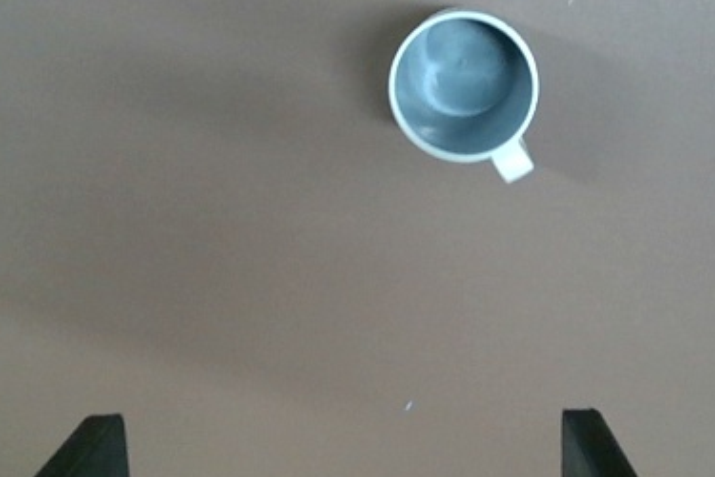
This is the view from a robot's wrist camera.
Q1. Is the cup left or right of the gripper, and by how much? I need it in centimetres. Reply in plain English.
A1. The lateral move that lines the hand up with the cup is 6.0 centimeters to the right.

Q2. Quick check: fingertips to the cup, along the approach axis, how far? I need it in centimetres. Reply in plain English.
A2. Counting only the direction the gripper points, the cup is ahead of the jaw tips by 34.7 centimeters.

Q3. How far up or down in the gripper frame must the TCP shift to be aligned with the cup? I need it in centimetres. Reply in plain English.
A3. Seen from the wrist camera, the cup sits off the gripper axis vertically, at 7.3 centimeters up.

